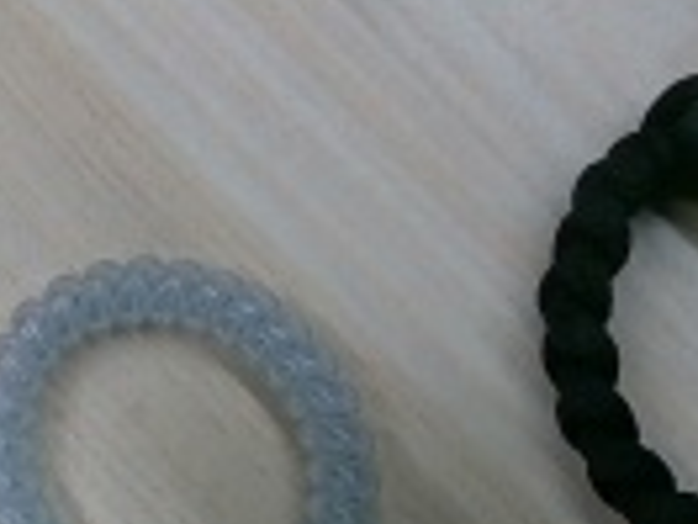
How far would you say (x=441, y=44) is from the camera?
15.5cm

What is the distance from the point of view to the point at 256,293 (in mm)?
145

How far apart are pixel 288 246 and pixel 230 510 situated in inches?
1.35

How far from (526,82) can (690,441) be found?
50 millimetres

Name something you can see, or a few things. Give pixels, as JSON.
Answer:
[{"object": "black braided bracelet", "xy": [674, 357]}]

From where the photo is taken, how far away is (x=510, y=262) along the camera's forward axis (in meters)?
0.149

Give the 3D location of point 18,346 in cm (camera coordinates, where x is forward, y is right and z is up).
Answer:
(14.3, -4.2, -1.1)

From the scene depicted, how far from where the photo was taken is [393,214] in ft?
0.493

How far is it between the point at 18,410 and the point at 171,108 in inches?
1.76

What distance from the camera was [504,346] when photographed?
147 mm

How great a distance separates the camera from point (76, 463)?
0.473 ft

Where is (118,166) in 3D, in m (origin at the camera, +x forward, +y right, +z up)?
(0.152, -0.031, 0.013)

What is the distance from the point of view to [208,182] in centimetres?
15.2

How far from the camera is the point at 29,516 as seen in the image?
5.48 inches

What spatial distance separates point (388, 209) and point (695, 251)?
0.039 metres
